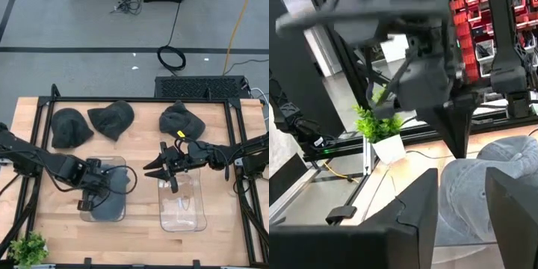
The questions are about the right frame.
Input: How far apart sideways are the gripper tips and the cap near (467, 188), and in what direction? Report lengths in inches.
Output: right by 0.7
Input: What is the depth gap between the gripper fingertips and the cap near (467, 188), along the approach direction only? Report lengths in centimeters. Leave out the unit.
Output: 9.6
